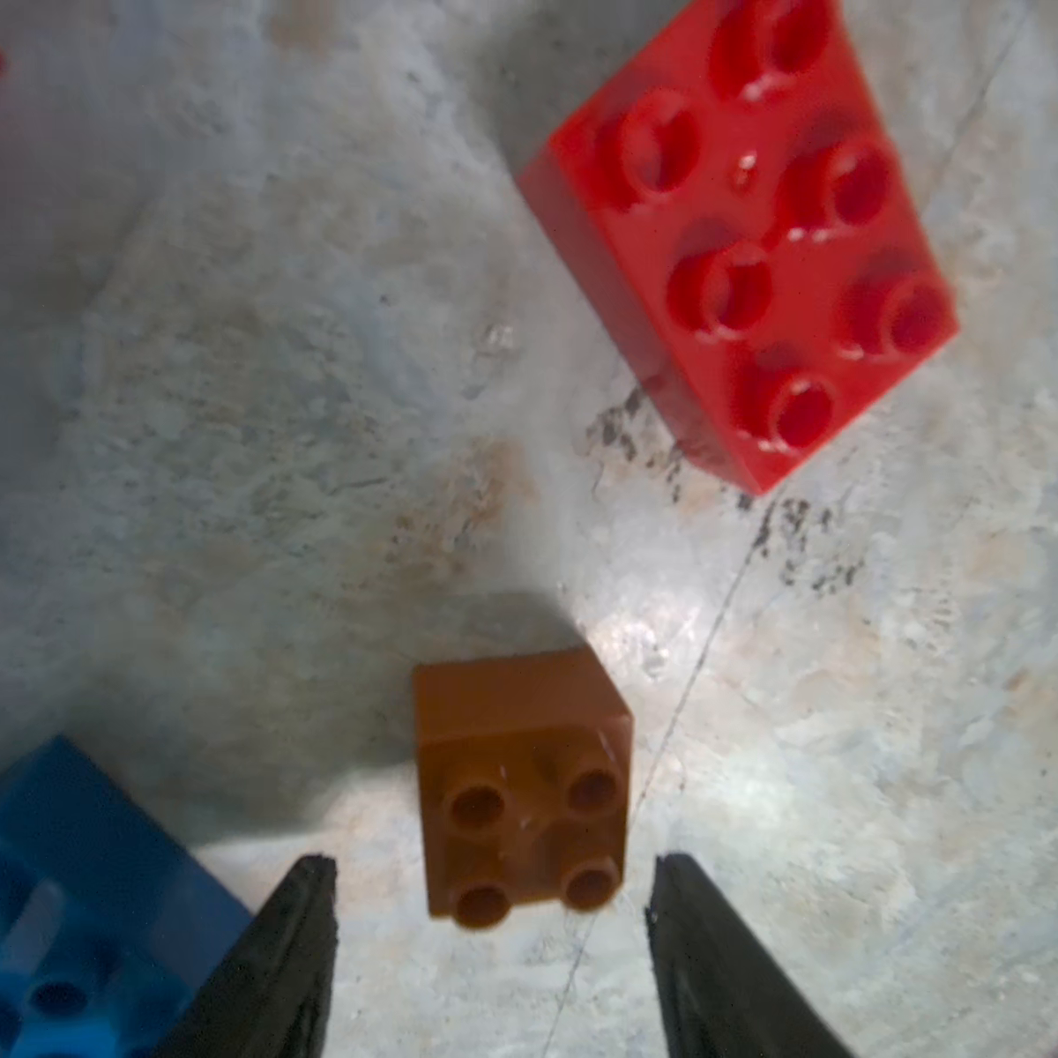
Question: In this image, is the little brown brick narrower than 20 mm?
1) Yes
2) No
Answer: 2)

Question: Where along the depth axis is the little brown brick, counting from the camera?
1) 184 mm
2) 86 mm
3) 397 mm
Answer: 2)

